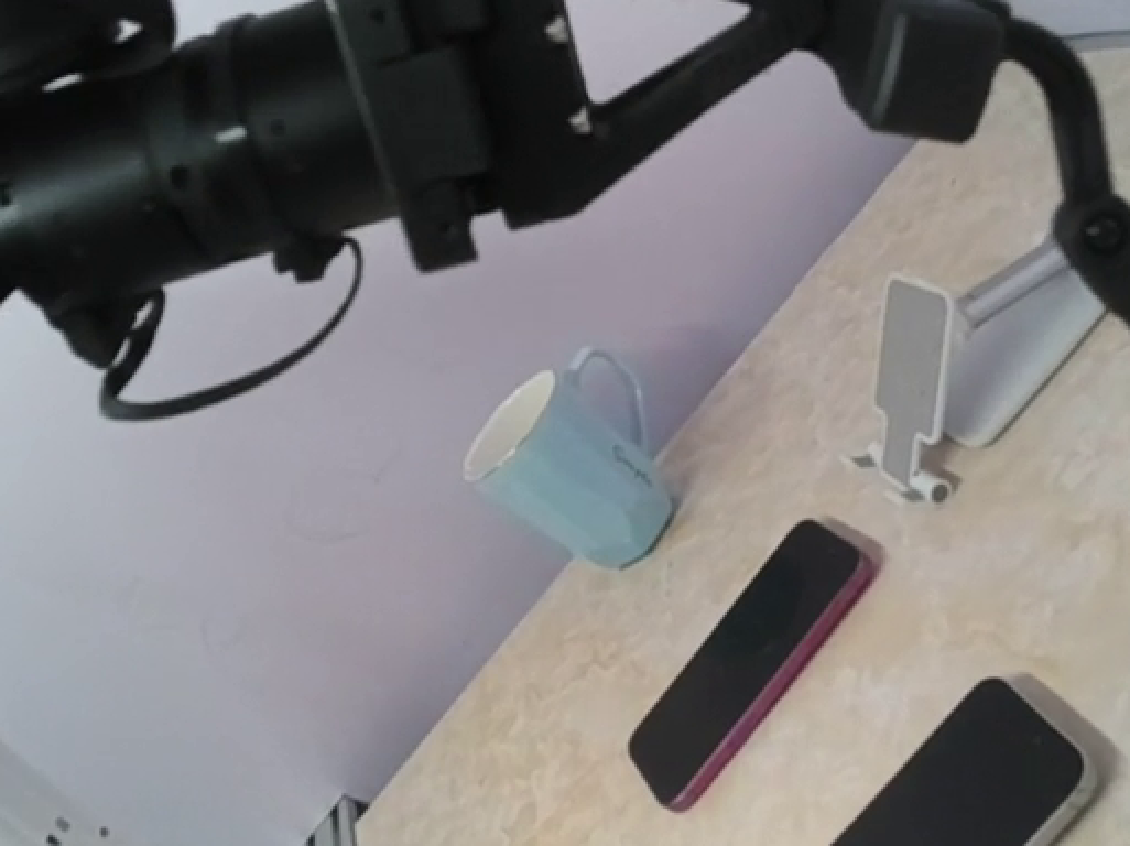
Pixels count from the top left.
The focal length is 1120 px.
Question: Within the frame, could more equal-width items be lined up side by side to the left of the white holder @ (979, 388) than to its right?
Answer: Yes

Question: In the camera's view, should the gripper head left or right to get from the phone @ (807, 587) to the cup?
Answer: Left

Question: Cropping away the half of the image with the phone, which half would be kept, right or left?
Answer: Left

